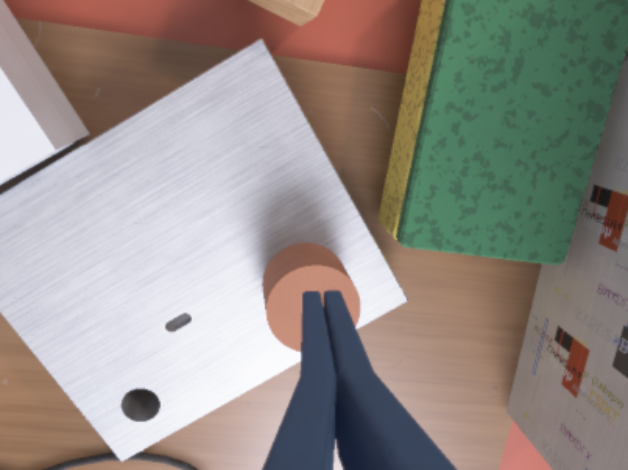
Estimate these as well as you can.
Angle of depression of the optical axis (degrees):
70°
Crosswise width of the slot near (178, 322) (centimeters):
0.5cm
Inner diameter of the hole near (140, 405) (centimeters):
1.5cm
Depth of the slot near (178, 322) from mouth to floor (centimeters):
0.5cm
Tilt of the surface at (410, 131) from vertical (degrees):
0°
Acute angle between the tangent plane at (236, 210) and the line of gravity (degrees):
90°
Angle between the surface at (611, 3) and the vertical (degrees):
90°
